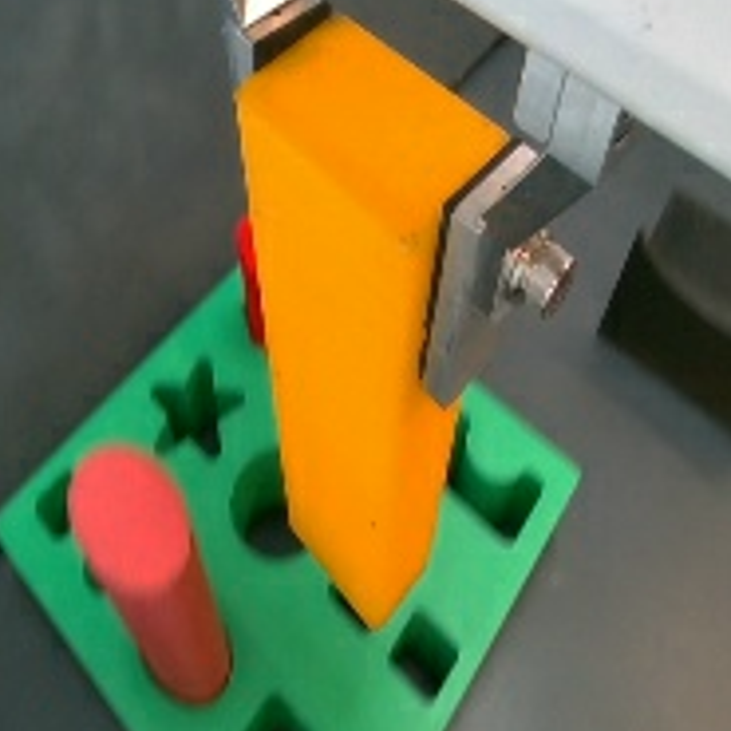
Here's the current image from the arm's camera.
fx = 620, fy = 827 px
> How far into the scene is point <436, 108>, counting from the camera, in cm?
Approximately 12.7 centimeters.
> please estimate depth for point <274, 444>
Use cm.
Approximately 34.7 centimeters.
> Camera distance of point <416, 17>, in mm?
Approximately 554 millimeters.
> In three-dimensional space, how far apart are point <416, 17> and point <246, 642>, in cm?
Approximately 43.2 centimeters.
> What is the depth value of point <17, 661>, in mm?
Approximately 328 millimeters.
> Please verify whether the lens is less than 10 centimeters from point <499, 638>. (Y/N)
N.
